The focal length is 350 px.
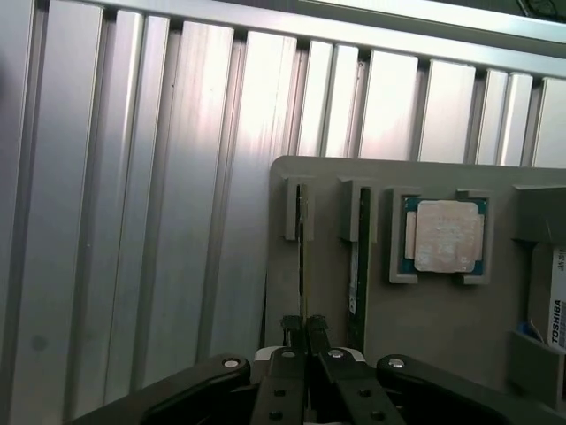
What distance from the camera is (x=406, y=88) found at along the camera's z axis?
0.23 m

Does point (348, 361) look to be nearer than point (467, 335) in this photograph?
Yes

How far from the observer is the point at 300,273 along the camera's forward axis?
0.21 metres

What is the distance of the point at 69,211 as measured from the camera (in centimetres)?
21.3

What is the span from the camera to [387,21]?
0.22m

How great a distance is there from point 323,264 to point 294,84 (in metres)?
0.12

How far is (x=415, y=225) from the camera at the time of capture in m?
0.21

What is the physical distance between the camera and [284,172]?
217 mm

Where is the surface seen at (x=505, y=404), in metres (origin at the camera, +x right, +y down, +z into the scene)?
(0.052, 0.043, 0.080)

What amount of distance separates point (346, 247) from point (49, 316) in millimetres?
190

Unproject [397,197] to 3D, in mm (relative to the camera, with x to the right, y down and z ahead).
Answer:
(70, -12, 210)

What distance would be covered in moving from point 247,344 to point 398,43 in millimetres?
217

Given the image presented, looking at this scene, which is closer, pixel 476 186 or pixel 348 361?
pixel 348 361

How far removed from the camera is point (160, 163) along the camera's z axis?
217mm

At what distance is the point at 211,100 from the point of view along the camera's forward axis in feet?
0.71

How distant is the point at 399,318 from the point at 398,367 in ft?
0.44
